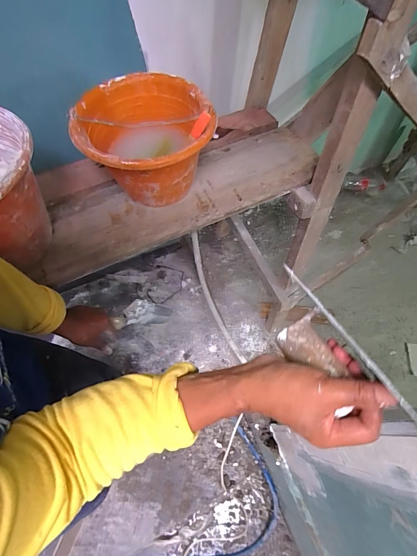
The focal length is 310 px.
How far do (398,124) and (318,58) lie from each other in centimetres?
69.1

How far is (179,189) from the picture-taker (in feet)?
2.04

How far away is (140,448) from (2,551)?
0.422 feet

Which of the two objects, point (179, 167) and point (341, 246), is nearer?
point (179, 167)

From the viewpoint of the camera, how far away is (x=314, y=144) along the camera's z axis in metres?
0.73

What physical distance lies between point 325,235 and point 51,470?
1.43 metres

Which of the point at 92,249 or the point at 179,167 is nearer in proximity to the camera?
the point at 179,167

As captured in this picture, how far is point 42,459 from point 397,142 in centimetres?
188.3

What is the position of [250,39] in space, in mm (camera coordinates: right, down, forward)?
(122, -678, 866)

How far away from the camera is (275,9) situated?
64.5 cm

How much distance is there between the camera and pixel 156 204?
2.129 ft

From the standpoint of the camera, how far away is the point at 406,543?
43.3 centimetres

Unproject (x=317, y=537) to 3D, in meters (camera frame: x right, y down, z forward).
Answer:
(0.346, 0.815, 0.961)

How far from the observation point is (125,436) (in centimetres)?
32.9

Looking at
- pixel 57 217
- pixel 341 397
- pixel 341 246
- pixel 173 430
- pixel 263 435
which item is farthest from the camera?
pixel 341 246

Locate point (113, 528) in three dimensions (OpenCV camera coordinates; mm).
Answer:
(-390, 1034, 1302)

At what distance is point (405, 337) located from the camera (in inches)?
48.90

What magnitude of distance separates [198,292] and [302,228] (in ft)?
2.62

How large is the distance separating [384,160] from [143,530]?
2118 mm

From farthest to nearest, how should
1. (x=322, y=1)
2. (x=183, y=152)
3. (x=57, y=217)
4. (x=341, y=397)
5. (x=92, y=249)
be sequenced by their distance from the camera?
(x=322, y=1), (x=57, y=217), (x=92, y=249), (x=183, y=152), (x=341, y=397)

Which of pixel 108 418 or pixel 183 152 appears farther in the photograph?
pixel 183 152

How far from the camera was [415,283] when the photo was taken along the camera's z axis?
4.388ft

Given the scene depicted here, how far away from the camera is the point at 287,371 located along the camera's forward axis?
0.31m
